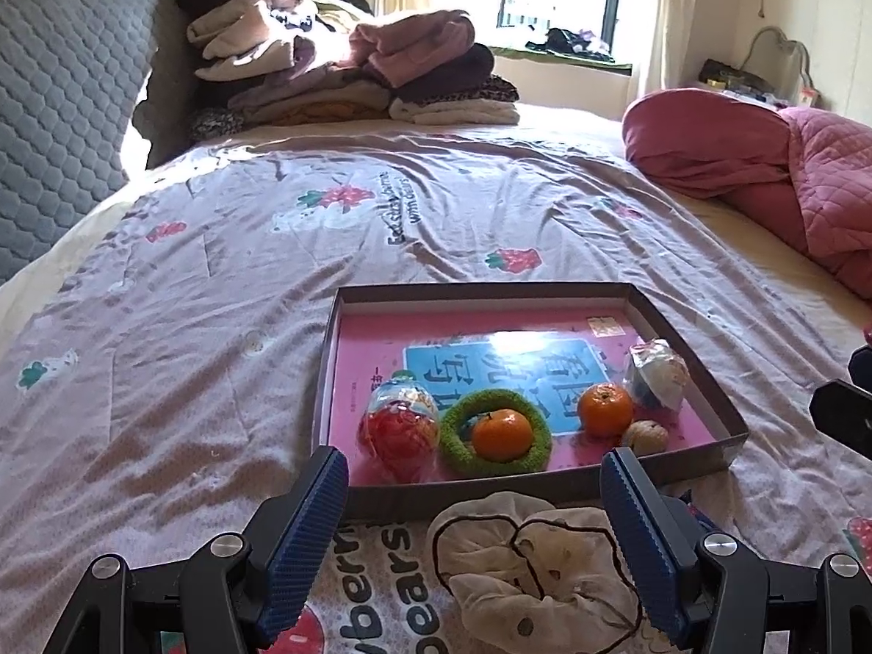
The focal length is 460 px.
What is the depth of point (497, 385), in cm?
35.7
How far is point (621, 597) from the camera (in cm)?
16.7
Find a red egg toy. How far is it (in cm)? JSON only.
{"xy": [398, 430], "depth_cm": 25.0}
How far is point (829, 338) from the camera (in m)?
0.468
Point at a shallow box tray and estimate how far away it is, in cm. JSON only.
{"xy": [530, 489], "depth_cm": 25.8}
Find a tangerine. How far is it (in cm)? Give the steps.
Pixel: (502, 434)
Edges: (472, 446), (532, 426)
Span in pixels = sqrt((532 - 472)^2 + (446 - 426)^2) = 63 px
Real span ≈ 4.0 cm
Depth = focal length * real span / span in pixels = 460 * 4.0 / 63 = 29.2 cm
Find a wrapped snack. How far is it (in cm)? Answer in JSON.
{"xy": [659, 373], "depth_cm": 31.2}
